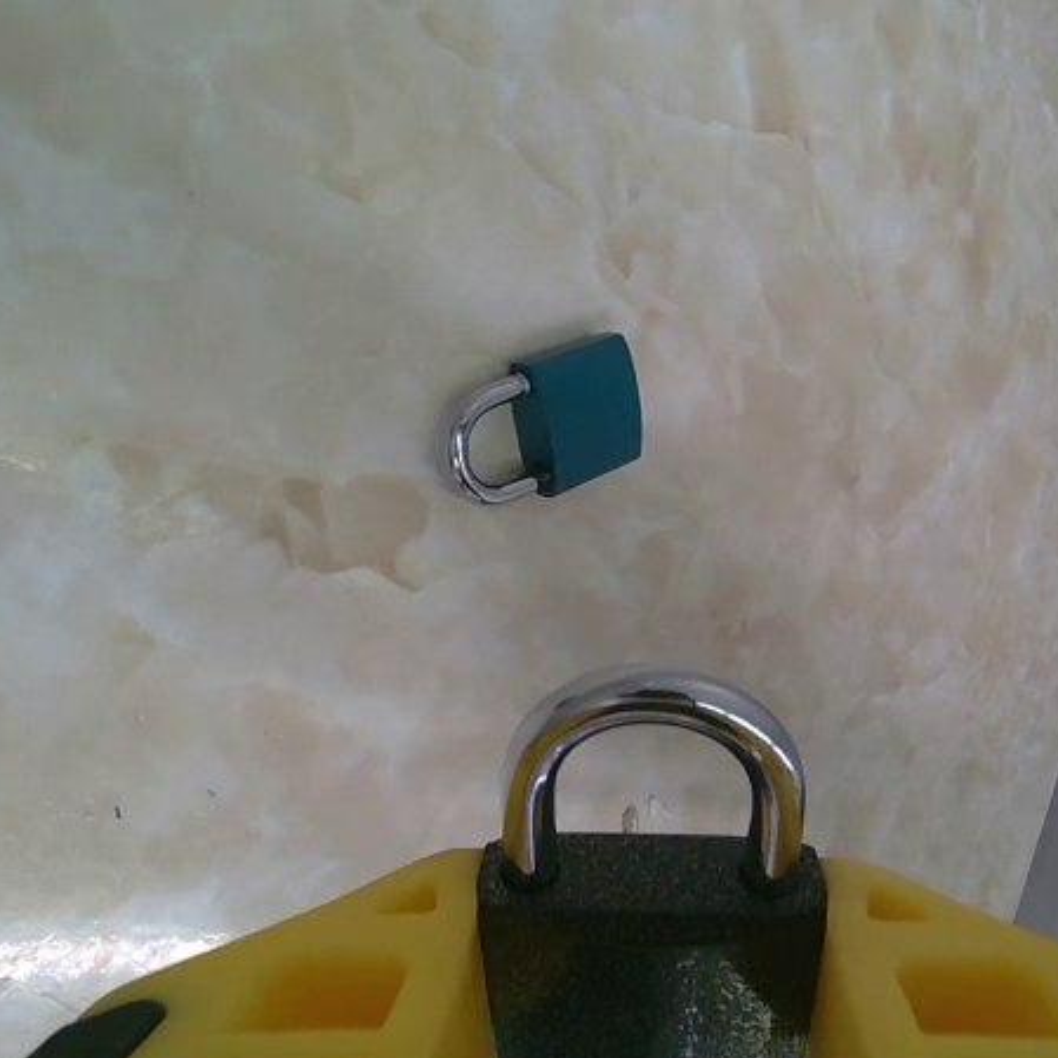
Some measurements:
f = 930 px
> is the blue padlock at (x=573, y=394) over 8 centimetres wide
no
> So how far away from us is the silver shackle at (x=620, y=696) in this picture?
7.9 centimetres
> If you measured straight from the dark padlock at (x=651, y=964) to the blue padlock at (x=573, y=394) with a ruler, what would you get?
18.7 centimetres
> Give the depth of the blue padlock at (x=573, y=394) relative to the camera.
24.7 centimetres
> The dark padlock at (x=651, y=964) — depth?
8.0 centimetres
